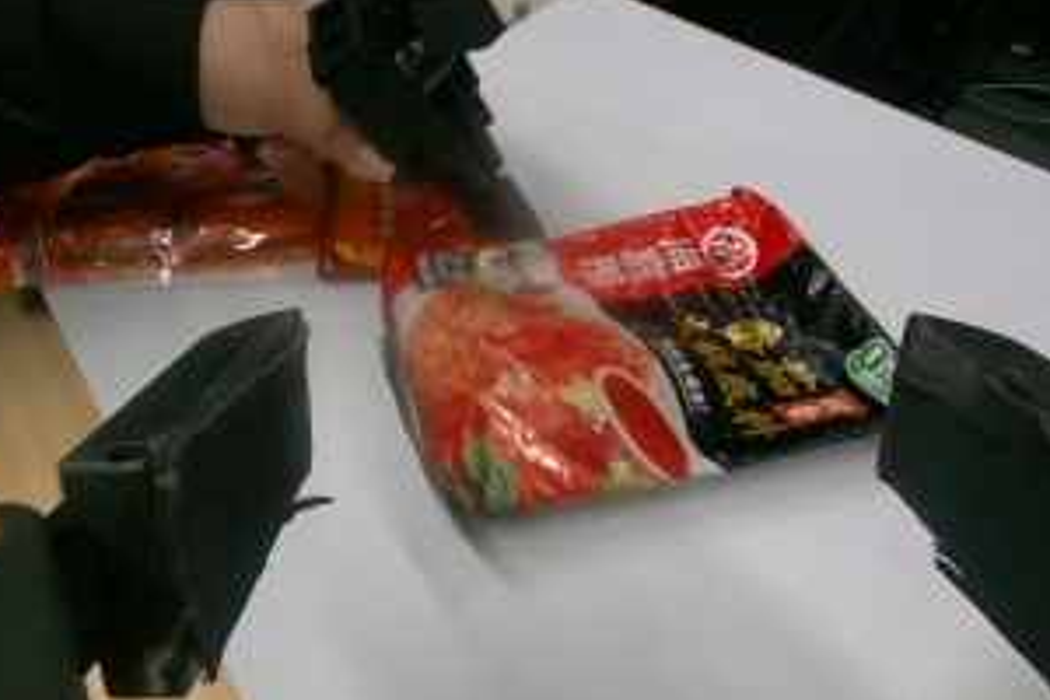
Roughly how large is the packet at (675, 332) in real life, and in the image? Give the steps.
Real span: about 19.6 cm
Edges: (391, 358), (868, 315)
Apparent span = sqrt((868 - 391)^2 + (358 - 315)^2) = 479 px
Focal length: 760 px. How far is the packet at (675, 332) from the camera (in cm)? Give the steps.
Distance from the camera = focal length * real span / apparent span = 760 * 19.6 / 479 = 31.1 cm
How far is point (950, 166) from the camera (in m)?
0.45
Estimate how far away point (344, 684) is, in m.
0.24
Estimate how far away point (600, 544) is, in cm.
27.1
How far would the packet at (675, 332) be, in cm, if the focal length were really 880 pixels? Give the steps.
Distance from the camera = focal length * real span / apparent span = 880 * 19.6 / 479 = 36.0 cm
